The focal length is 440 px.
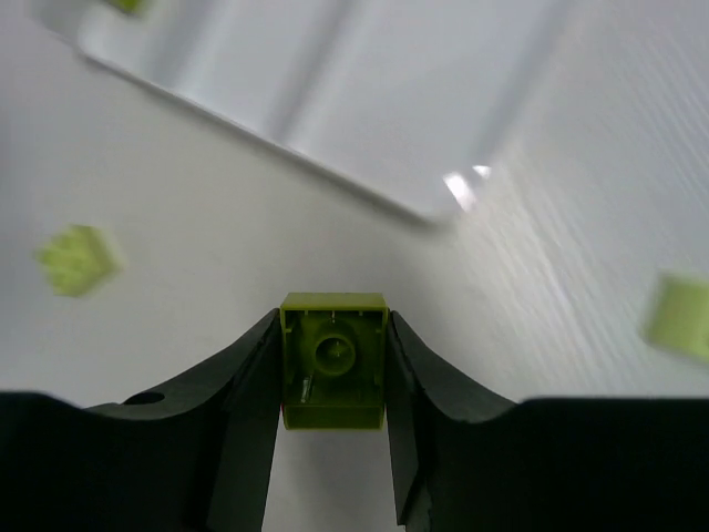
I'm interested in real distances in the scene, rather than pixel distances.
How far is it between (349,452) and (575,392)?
0.117 m

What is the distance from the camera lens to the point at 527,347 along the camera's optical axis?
0.692 ft

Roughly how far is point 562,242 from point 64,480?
214mm

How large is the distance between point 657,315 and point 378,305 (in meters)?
0.151

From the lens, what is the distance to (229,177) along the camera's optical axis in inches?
9.65

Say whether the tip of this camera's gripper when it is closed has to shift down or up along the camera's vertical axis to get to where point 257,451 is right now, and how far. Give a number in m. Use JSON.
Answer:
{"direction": "down", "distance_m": 0.024}

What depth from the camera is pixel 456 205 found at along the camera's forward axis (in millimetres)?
218

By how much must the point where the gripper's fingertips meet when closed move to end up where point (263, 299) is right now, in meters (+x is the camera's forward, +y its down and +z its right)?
(0.091, -0.002, -0.044)

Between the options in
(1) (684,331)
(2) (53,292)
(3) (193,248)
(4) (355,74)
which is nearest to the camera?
(1) (684,331)

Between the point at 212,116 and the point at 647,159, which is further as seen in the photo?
the point at 212,116

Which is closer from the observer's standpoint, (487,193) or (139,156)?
(487,193)

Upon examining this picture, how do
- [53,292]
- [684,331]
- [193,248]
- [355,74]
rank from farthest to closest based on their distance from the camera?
[53,292], [193,248], [355,74], [684,331]

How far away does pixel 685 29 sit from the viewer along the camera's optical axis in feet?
0.647

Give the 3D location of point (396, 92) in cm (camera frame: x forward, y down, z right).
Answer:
(22.3, -9.3, 2.1)

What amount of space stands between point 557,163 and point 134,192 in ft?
0.773

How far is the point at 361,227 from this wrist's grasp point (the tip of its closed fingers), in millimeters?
89

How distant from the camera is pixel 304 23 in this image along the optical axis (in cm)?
23.4

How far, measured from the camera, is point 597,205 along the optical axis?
20.4cm

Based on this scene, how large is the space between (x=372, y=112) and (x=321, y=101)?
29 mm

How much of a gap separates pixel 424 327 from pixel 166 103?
19.7 cm

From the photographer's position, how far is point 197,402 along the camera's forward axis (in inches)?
2.81

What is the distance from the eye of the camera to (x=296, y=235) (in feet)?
0.776

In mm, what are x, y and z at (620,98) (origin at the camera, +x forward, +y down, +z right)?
(203, -82, 126)

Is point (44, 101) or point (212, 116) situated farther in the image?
point (44, 101)

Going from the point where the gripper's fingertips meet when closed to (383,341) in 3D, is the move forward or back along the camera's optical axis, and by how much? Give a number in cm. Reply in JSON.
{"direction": "back", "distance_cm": 2.1}

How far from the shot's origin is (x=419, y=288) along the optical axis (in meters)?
0.222

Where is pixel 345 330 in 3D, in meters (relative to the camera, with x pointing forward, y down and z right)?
(0.129, 0.017, -0.003)
